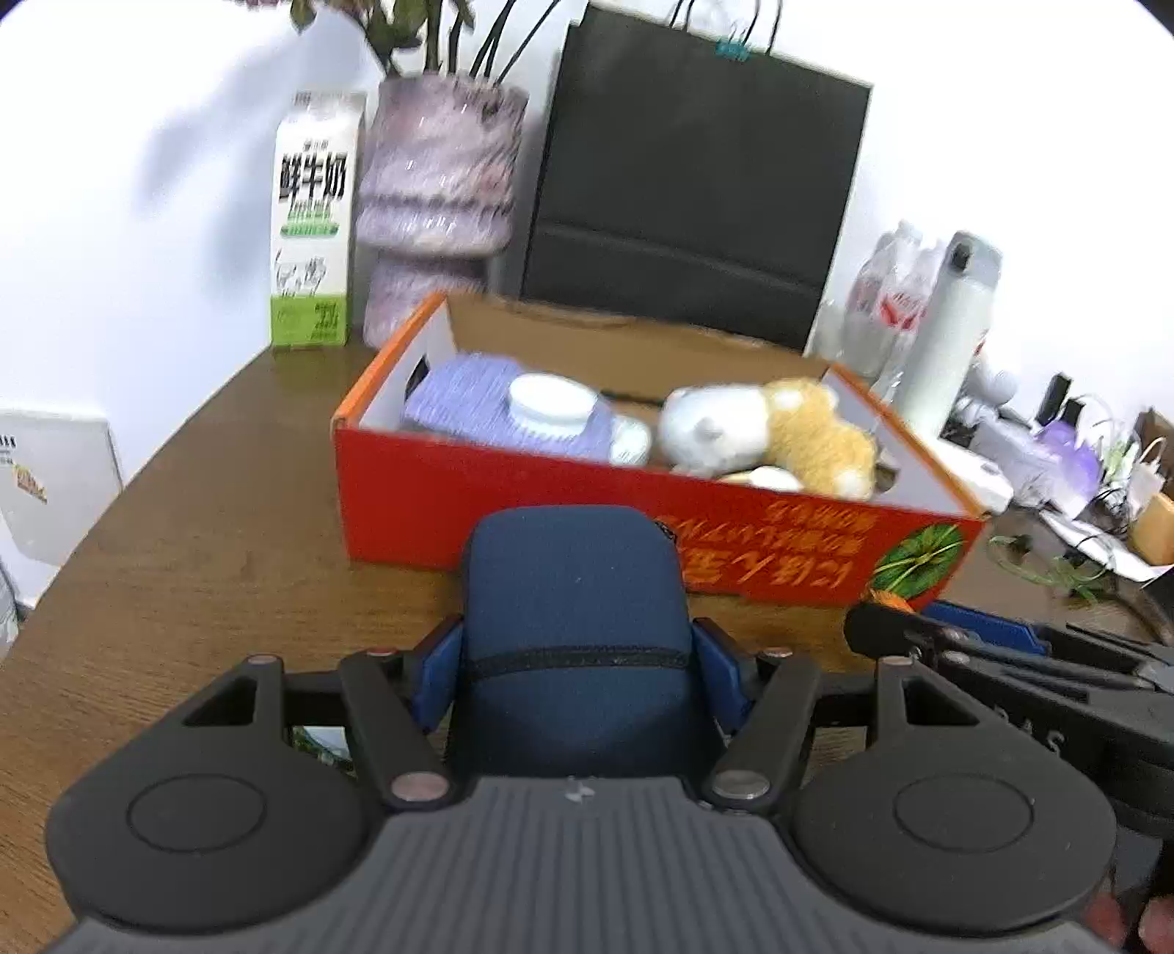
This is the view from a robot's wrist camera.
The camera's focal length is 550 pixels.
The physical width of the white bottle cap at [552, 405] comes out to 0.039 meters.
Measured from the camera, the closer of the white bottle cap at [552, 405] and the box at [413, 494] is the box.
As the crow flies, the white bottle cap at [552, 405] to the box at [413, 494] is 0.078 meters.
